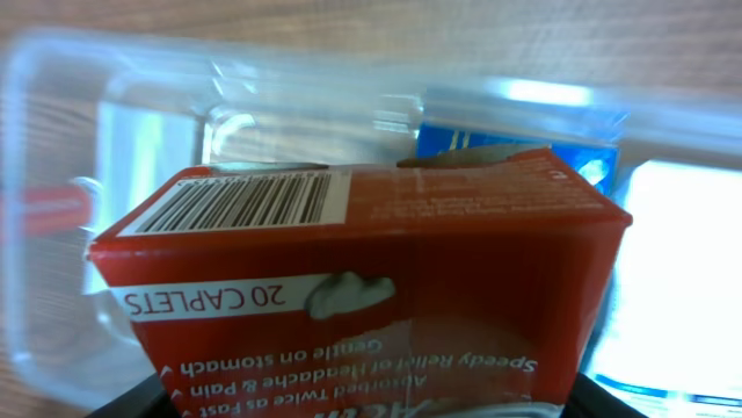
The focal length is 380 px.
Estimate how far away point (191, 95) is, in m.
0.225
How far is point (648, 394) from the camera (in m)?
0.148
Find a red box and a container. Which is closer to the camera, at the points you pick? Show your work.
Red box: at (359, 290), depth: about 5.1 cm
Container: at (132, 108), depth: about 23.4 cm
Compare the depths: 5.1 < 23.4
Closer to the camera: red box
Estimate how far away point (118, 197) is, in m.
0.244
